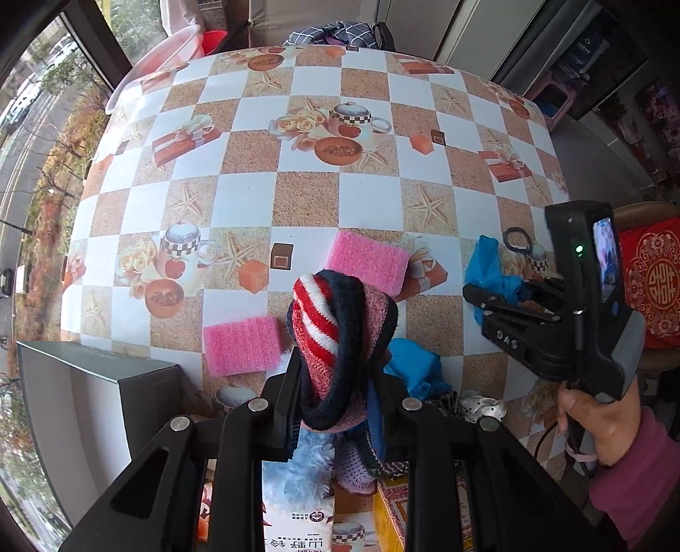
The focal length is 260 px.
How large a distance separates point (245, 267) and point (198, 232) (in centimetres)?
6.6

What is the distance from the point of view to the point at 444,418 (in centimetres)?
7.0

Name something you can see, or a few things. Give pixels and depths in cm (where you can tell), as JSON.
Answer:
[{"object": "dark hair tie", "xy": [517, 240]}, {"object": "blue cloth", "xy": [419, 370], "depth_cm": 18.5}, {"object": "checked tablecloth", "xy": [306, 187], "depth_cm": 25.0}, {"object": "knitted hat", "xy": [340, 336], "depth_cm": 9.1}, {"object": "open dark box", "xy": [102, 395]}]

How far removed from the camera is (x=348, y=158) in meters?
0.26

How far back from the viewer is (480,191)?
0.27m

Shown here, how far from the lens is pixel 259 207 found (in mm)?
245

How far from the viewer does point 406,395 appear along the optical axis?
8.7 centimetres

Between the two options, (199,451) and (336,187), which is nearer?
(199,451)

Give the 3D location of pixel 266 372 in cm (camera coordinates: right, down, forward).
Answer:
(-6.2, 7.6, 22.7)

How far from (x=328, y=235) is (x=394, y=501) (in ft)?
0.81

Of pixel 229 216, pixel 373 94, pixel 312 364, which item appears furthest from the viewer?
pixel 373 94

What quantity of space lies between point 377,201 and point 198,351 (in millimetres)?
232

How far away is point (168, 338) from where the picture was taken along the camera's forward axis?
0.22 meters

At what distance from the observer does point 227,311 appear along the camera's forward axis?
0.23 metres

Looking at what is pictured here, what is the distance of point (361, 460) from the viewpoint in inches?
6.95

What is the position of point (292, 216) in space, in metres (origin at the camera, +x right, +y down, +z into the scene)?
(-0.040, -0.071, 0.246)

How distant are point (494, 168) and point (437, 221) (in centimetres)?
13.7

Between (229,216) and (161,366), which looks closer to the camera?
(161,366)
